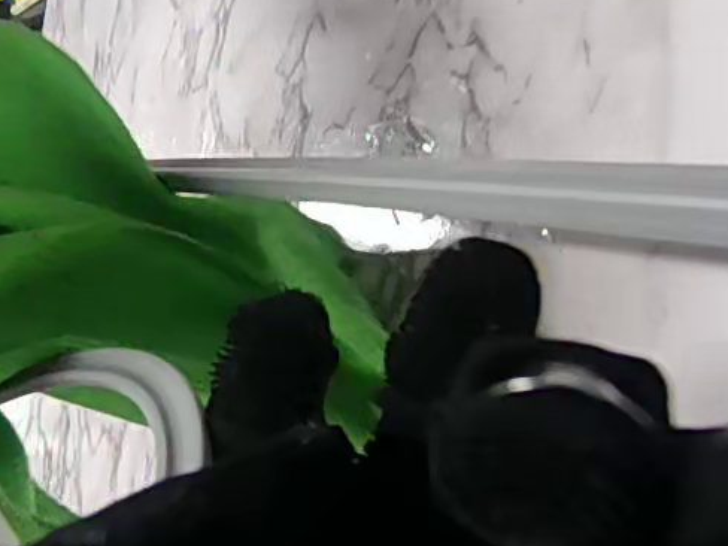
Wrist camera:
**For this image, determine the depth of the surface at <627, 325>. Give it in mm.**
The surface at <627, 325> sits 214 millimetres from the camera.

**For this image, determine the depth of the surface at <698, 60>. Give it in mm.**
The surface at <698, 60> sits 195 millimetres from the camera.

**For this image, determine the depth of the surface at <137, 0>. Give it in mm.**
The surface at <137, 0> sits 540 millimetres from the camera.

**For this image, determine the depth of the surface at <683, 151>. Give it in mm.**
The surface at <683, 151> sits 193 millimetres from the camera.

